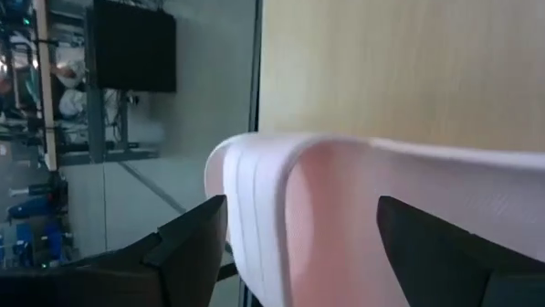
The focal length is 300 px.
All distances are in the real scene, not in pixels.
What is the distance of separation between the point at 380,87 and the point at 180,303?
12.9cm

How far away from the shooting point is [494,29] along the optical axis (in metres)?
0.11

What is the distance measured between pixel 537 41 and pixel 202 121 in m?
2.12

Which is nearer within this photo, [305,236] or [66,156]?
[305,236]

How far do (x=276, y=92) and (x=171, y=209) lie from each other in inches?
99.48

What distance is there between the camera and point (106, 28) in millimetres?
1943

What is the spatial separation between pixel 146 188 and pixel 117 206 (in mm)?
1053

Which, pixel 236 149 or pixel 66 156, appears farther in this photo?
pixel 66 156

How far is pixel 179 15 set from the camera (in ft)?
7.47

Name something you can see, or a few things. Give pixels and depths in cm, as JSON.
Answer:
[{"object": "ribbed strap", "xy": [256, 199], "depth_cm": 12.4}]

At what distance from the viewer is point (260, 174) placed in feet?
0.40

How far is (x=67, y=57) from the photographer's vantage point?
223.4 cm

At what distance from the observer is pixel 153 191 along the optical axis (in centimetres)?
277.7

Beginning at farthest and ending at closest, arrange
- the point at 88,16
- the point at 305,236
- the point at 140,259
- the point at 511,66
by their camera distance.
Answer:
the point at 88,16 > the point at 305,236 > the point at 511,66 > the point at 140,259

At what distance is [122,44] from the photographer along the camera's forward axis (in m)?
2.02

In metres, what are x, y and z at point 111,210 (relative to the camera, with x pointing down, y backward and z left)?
(0.744, -3.852, 2.091)

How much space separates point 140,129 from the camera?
291.3 centimetres

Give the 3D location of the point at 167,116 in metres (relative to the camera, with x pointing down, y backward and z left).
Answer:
(-0.312, -2.509, 0.885)
